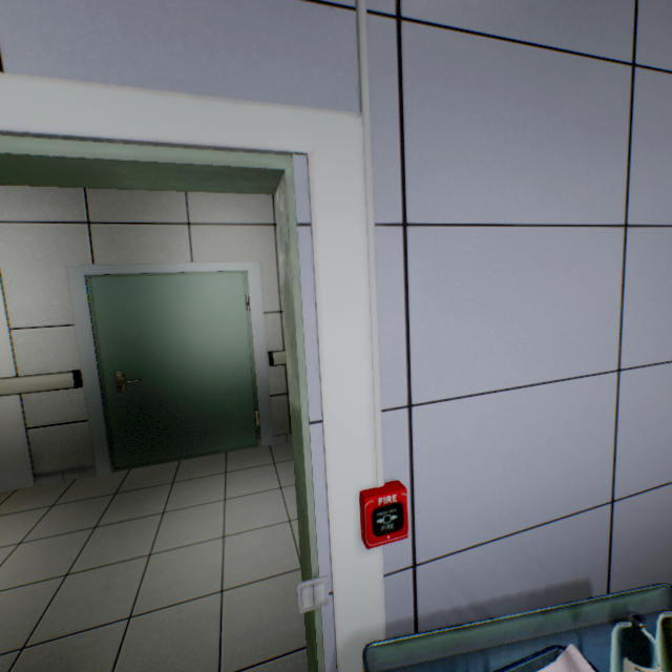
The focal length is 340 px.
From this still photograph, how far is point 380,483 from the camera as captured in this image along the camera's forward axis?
91cm

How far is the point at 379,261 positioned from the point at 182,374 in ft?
11.3

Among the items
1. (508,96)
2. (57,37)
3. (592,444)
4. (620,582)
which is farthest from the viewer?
(620,582)

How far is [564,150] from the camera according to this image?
1.00 meters

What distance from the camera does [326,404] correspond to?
0.85 metres

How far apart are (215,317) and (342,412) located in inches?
127

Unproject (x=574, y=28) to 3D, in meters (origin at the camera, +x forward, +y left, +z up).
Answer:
(0.97, -0.69, 0.89)

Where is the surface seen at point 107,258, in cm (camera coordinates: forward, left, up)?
(342, 232, 79)

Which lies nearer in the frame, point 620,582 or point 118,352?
point 620,582

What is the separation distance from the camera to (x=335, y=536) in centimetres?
89

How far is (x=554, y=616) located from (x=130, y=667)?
1974 mm

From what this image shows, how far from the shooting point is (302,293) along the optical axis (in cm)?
82

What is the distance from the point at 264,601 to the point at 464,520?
5.26ft

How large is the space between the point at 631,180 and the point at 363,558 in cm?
144

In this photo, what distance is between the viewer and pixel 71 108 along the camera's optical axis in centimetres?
64

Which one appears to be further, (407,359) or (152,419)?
(152,419)

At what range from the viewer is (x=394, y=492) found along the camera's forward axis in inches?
35.0

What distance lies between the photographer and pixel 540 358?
1.06m

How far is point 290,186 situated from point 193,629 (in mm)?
2311

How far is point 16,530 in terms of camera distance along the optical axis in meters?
2.73

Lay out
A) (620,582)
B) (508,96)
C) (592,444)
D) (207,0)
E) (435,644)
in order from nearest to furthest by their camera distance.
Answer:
(207,0) < (435,644) < (508,96) < (592,444) < (620,582)

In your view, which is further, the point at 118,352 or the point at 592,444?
the point at 118,352

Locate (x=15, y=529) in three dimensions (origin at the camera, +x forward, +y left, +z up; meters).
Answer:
(2.75, 2.62, -1.58)
